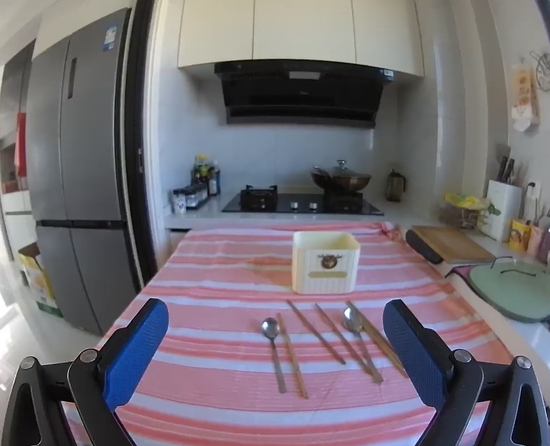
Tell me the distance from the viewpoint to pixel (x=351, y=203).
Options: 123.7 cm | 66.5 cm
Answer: 123.7 cm
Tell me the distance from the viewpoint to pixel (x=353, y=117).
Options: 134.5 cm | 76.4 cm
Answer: 134.5 cm
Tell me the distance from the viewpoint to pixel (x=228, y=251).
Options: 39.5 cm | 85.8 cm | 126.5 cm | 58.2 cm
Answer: 85.8 cm
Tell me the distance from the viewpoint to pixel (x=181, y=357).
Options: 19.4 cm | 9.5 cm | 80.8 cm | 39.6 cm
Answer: 39.6 cm
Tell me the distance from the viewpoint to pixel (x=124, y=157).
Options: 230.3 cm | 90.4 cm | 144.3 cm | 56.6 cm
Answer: 90.4 cm
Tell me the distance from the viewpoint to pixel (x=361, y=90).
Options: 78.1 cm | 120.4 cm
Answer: 120.4 cm
